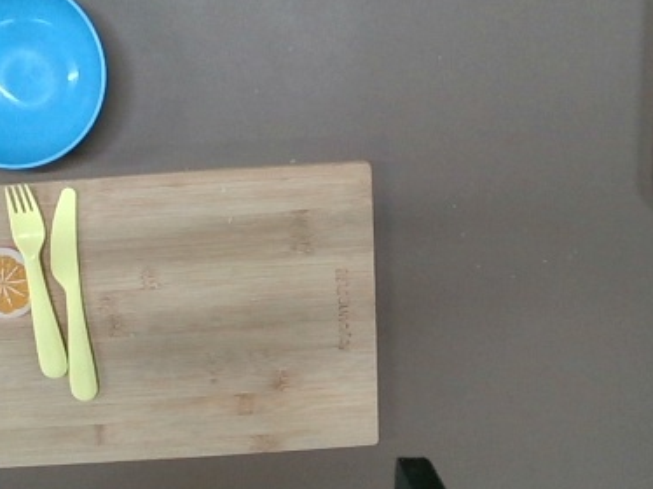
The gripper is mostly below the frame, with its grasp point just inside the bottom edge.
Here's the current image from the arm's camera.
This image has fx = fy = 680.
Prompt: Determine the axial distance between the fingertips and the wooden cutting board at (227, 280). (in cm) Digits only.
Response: 37.3

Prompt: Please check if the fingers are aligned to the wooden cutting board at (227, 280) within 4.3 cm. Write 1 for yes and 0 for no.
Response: 1

